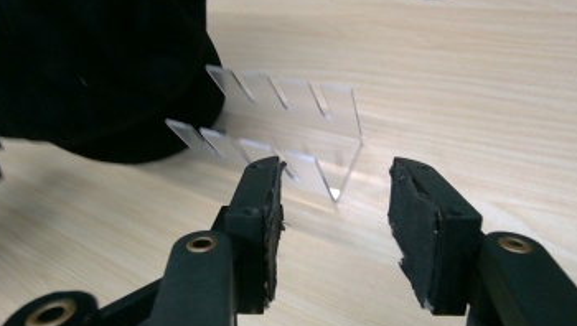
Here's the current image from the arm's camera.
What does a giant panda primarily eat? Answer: Primarily bamboo
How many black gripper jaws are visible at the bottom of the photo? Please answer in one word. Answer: Two
Straight-line distance, the spot at column 302, row 287 to the rack at column 318, row 109? A rough figure will do. Don't use digits. Answer: Seventeen centimetres
Relative to the cap at column 79, row 46, how far back does the rack at column 318, row 109 sit? A rough figure will do. Don't use digits. Answer: Twelve centimetres
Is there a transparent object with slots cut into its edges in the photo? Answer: Yes, a transparent object with slotted edges is visible.
In the actual world, the spot at column 12, row 65 is how far from the cap at column 79, row 46? A rough figure will do. Don't use digits. Answer: Four centimetres
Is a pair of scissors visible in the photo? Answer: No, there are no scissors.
